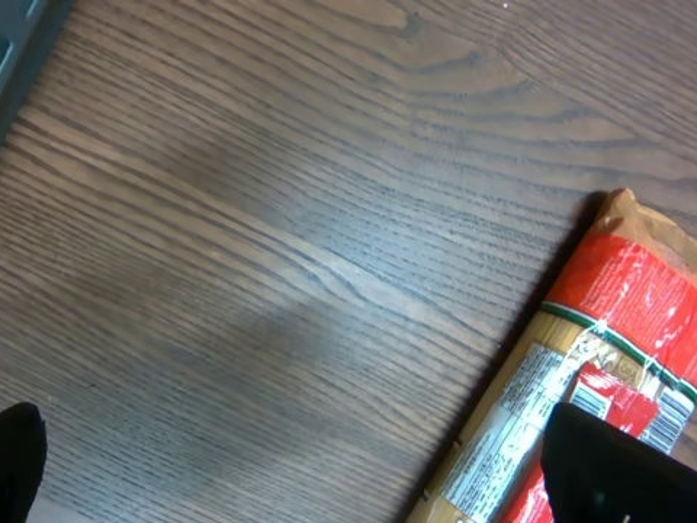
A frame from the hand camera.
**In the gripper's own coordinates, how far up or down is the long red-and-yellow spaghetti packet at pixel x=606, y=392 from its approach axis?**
6.4 cm down.

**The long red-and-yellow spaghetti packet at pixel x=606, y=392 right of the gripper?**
Yes.

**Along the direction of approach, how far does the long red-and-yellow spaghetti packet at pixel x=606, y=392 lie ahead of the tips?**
About 8.3 cm.

